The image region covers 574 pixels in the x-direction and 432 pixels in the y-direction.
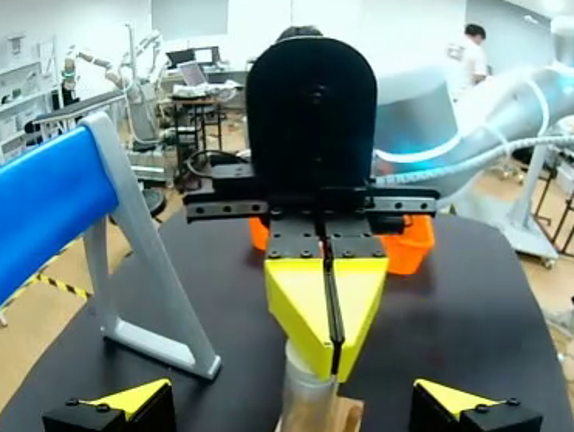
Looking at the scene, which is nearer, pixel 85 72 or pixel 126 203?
pixel 126 203

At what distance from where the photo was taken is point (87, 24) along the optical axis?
12.496 feet

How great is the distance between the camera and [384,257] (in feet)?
0.41

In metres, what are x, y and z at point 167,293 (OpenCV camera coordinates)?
(-0.105, 0.066, 0.270)

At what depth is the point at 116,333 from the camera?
34.7 cm

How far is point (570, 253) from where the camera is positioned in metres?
1.96

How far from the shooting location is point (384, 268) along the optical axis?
119mm

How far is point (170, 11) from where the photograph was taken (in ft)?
16.03

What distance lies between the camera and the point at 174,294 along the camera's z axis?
0.899 feet

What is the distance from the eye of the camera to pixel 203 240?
547mm

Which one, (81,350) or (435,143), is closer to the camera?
(435,143)

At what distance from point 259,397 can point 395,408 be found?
0.477 ft

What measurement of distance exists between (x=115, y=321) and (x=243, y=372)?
17.3 cm

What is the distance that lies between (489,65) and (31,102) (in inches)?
262.61

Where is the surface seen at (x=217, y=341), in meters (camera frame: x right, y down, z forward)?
(-0.084, 0.147, 0.364)

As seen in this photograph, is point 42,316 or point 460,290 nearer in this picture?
point 460,290

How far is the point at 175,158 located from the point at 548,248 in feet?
9.52
